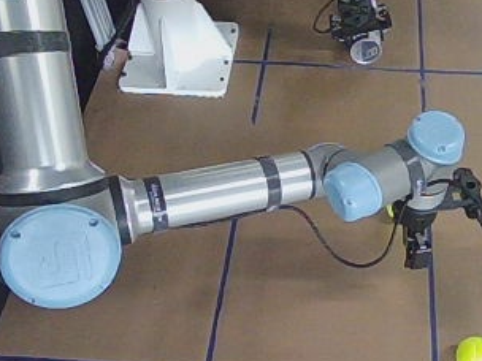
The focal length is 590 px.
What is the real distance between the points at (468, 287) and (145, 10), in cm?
94.4
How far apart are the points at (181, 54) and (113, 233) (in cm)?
88.3
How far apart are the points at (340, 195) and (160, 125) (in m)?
0.729
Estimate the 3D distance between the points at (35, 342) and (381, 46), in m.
1.035
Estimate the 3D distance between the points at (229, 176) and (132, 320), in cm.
42.0
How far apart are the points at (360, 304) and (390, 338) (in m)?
0.084
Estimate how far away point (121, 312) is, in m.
1.090
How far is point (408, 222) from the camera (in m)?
0.922
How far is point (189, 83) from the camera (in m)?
1.410
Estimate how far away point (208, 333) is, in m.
1.061
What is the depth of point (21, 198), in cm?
58.7
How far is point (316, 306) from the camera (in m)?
1.094
